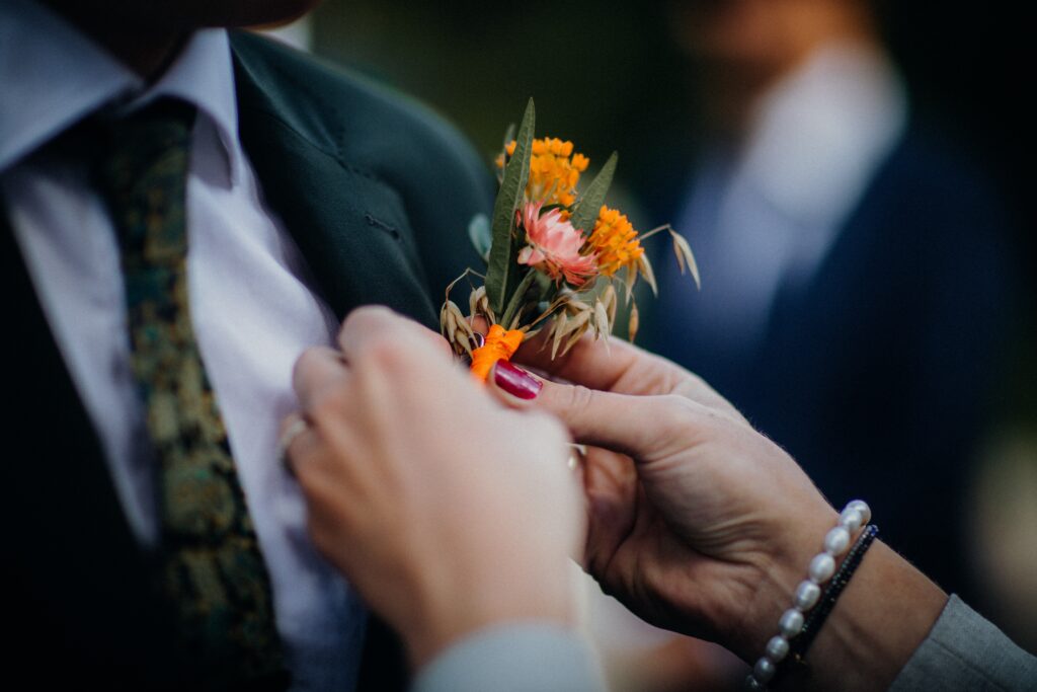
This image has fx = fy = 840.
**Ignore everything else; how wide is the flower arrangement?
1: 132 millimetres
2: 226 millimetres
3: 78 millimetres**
3

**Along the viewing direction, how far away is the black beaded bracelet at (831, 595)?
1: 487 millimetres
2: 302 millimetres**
2

